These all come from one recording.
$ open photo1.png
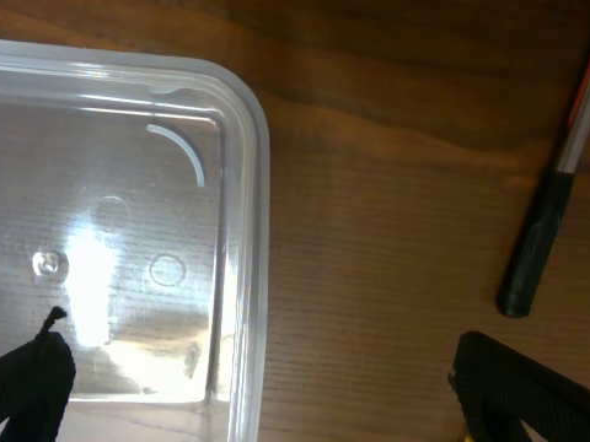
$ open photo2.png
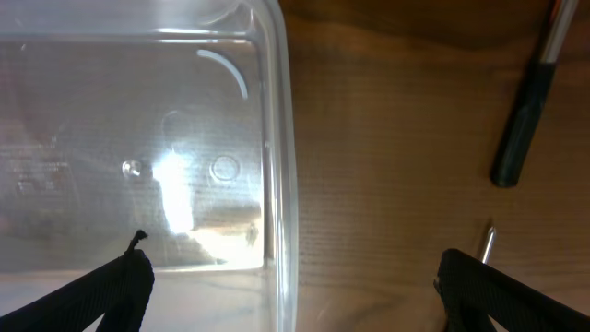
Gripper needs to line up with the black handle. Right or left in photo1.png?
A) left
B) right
B) right
